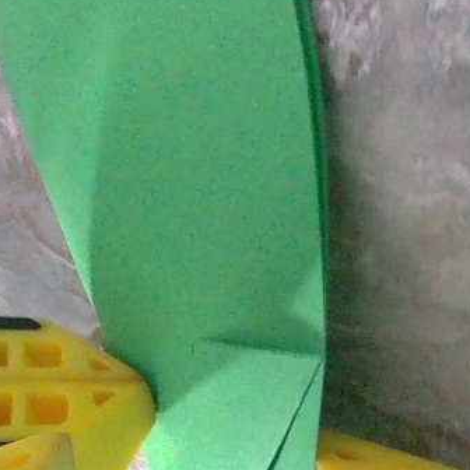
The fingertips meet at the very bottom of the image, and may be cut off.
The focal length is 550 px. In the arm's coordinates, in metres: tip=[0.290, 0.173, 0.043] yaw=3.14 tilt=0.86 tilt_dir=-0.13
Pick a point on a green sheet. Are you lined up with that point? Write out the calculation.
Green sheet: pixel (155, 53)
Where the gripper would land if lowered straight down: (277, 395)
Gap right in the image ~ -0.032 m
Gap up in the image ~ 0.065 m
Image right, in the arm's axes = (cos(yaw), sin(yaw)) = (cos(3.14), sin(3.14)) = (-1.000, 0.002)
Image up, in the arm's axes = (-sin(yaw), cos(yaw)) = (-0.002, -1.000)
Move = gap right * image right + gap up * image up = -0.032 * (-1.000, 0.002) + 0.065 * (-0.002, -1.000) = (0.032, -0.065) m
New position = tip + move = (0.290, 0.173) + (0.032, -0.065) = (0.322, 0.108) m
Length of the move = sqrt(0.032**2 + (-0.065)**2) = 0.072 m
Lined up (within 0.02 m)? 0.072 >= 0.02, so no
